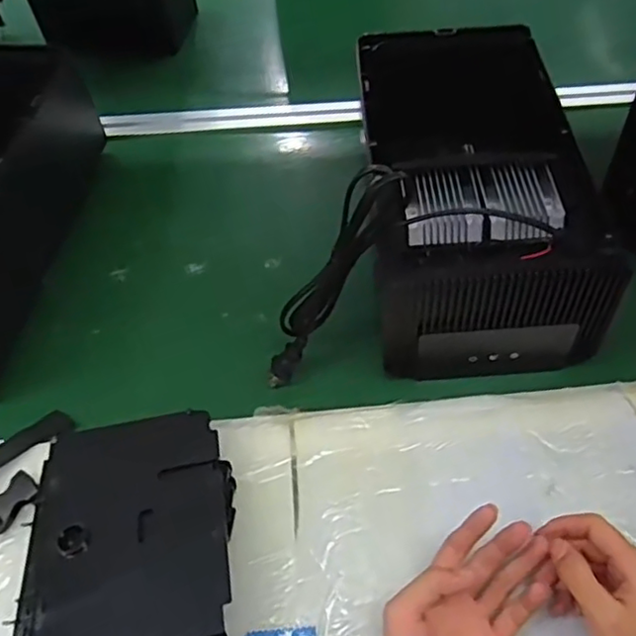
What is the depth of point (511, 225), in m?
0.553
